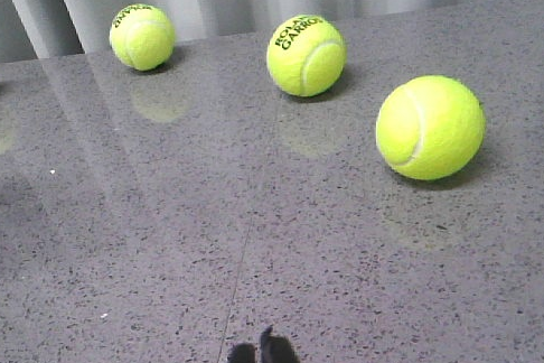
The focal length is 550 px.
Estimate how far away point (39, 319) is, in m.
0.34
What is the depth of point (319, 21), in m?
0.46
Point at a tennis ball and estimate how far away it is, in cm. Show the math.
Pixel: (430, 126)
Edge pixels: (393, 91), (465, 163)
Size in the image = √((465 − 393)² + (163 − 91)²) = 102 px
Actual size ≈ 6.4 cm
Distance from the camera = focal length × actual size ÷ size in the image = 550 × 6.4 ÷ 102 = 34.5 cm
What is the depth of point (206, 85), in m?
0.55
